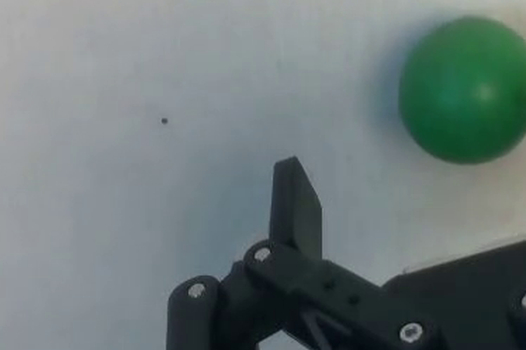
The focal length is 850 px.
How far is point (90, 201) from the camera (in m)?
0.323
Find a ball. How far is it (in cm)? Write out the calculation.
Position in the image: (470, 87)
Edges: (469, 16), (469, 163)
Span in pixels = 163 − 16 = 147 px
True span ≈ 4.3 cm
Depth = focal length × true span / span in pixels = 850 × 4.3 / 147 = 24.9 cm
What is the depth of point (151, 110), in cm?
29.7
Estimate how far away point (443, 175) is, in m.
0.308
